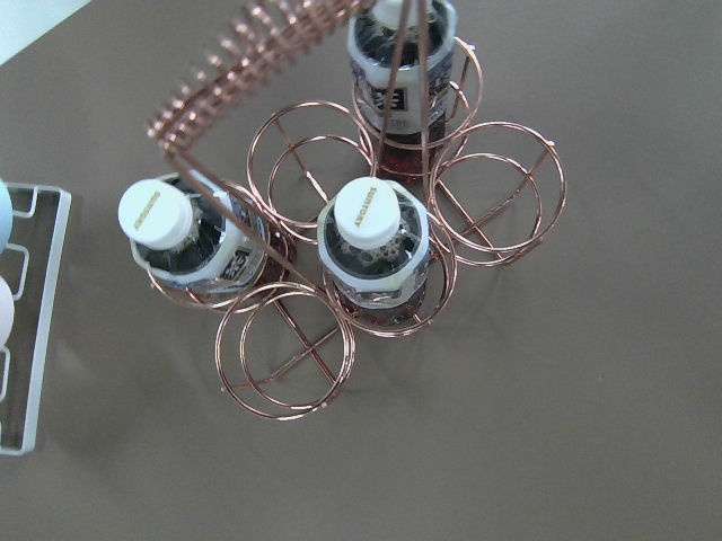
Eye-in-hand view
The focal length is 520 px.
Question: Tell which is farther away: the coiled handle near column 227, row 68 or point column 43, row 161. Return JSON.
Answer: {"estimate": "point column 43, row 161"}

Question: Let me know the depth of point column 264, row 331. Give it in m. Roughly is fine. Return JSON.
Answer: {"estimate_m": 0.45}

Question: is point column 513, row 434 further away than 0.3 metres from cam
Return JSON.
Answer: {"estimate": true}

